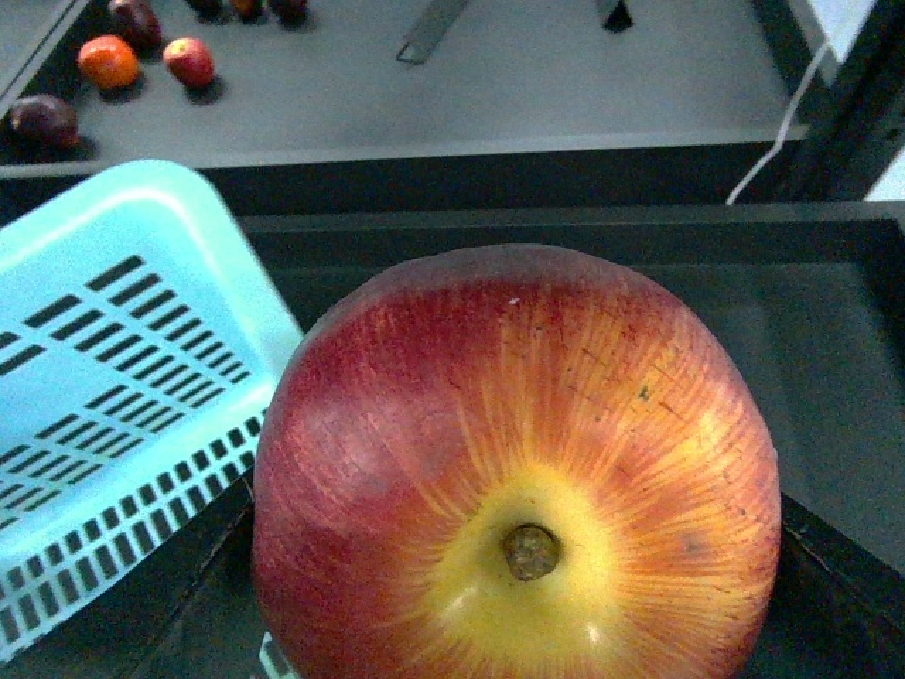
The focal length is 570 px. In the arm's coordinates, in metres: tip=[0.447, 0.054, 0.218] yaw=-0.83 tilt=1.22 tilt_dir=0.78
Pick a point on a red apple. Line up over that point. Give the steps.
Red apple: pixel (516, 468)
Going straight down, the gripper lands at: (497, 472)
Gap right in the picture ~ 0.003 m
Gap up in the picture ~ -0.018 m
Picture right, in the arm's axes = (cos(yaw), sin(yaw)) = (cos(-0.83), sin(-0.83)) = (0.675, -0.738)
Picture up, in the arm's axes = (-sin(yaw), cos(yaw)) = (0.738, 0.675)
Move = gap right * picture right + gap up * picture up = 0.003 * (0.675, -0.738) + (-0.018) * (0.738, 0.675) = (-0.011, -0.014) m
New position = tip + move = (0.447, 0.054) + (-0.011, -0.014) = (0.436, 0.040) m
Distance to move = sqrt((-0.011)**2 + (-0.014)**2) = 0.018 m
Lined up to begin with (within 0.02 m)? 0.018 < 0.02, so yes
